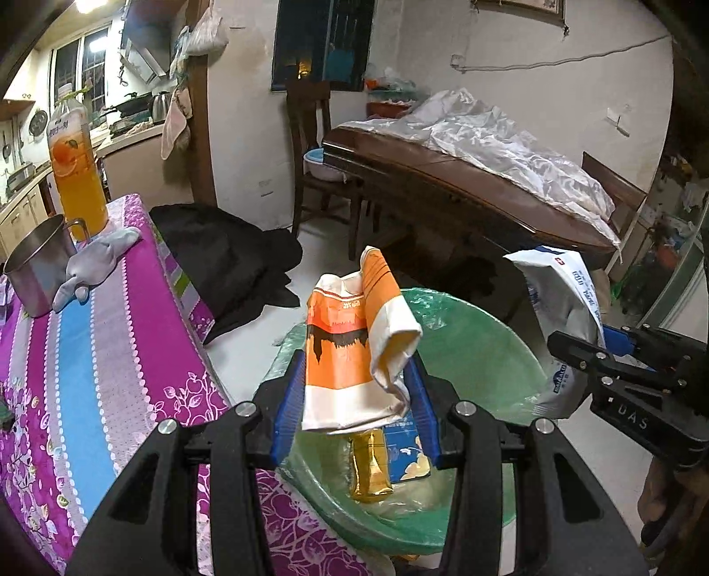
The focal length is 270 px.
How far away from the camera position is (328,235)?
5.579 ft

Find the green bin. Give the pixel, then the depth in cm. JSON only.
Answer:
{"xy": [479, 355], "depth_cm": 28.4}

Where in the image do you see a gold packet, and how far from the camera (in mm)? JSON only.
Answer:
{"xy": [370, 465], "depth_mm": 255}

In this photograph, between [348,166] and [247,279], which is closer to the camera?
[348,166]

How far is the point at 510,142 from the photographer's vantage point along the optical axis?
82.3cm

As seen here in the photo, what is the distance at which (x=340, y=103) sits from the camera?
4.812 feet

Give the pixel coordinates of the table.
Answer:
(88,376)

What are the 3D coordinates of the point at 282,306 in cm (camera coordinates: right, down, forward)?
(-35.0, 6.4, 124.7)

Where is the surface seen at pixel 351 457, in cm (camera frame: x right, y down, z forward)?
(-0.7, 18.7, 26.9)

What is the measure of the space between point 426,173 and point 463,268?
718 mm

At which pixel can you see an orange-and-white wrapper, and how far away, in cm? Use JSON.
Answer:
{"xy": [355, 349], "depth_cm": 12.0}

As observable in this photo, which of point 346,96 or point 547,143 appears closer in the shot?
point 547,143

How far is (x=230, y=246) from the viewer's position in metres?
1.173

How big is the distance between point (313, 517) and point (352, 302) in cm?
14.3

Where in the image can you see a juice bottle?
(78, 173)

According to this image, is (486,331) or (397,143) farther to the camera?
(397,143)

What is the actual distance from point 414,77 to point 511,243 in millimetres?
1743

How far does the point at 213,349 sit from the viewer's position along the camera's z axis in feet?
3.380

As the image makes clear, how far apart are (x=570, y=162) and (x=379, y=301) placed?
1.293 meters

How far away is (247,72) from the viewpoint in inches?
36.32

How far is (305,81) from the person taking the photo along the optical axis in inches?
45.40

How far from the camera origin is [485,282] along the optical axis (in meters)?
1.429
